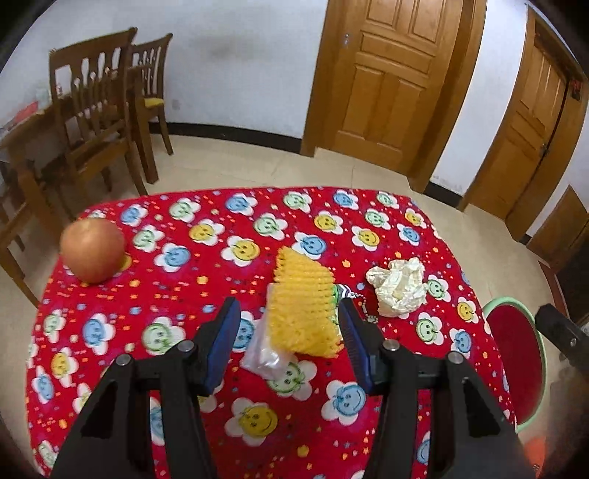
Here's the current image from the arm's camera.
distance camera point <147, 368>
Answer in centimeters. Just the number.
6.1
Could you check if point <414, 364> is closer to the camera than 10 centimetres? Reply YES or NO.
YES
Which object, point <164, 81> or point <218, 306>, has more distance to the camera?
point <164, 81>
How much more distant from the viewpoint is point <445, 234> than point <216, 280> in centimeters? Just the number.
102.2
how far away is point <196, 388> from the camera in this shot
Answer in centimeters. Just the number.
6.0
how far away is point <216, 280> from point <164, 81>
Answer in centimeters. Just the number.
200.2
